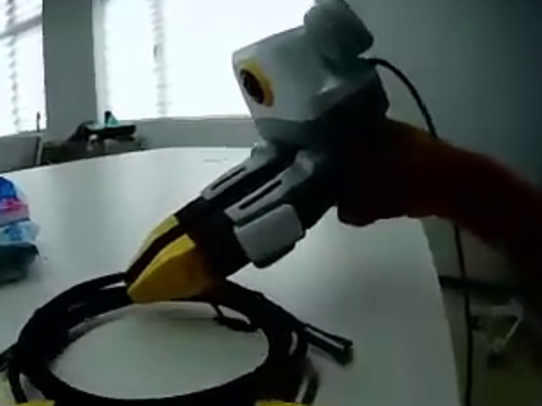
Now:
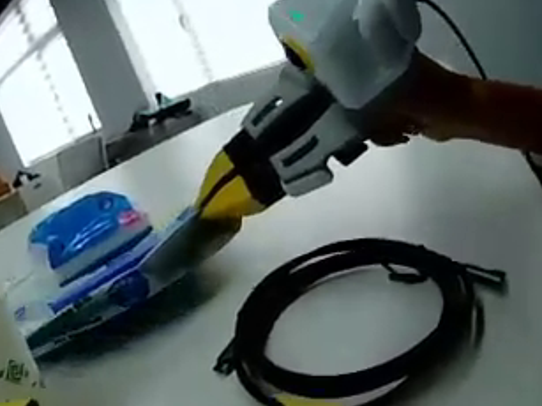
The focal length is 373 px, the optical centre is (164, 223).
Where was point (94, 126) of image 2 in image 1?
[39, 125]
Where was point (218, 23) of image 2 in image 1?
[188, 62]
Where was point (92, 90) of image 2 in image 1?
[49, 90]
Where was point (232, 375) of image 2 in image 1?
[4, 373]
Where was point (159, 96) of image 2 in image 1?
[108, 115]
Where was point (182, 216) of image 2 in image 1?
moved
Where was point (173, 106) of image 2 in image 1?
[118, 128]
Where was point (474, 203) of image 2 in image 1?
[352, 276]
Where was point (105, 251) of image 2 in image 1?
out of view
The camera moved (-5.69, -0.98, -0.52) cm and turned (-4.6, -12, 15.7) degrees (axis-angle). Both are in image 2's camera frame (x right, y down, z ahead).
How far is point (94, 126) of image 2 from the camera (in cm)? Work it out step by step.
Match in image 1: (39, 125)
Lens distortion: too large to triangulate
Depth: about 381.9 cm
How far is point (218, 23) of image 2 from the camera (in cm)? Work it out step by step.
Match in image 1: (188, 62)
Lens distortion: too large to triangulate
Depth: about 254.8 cm
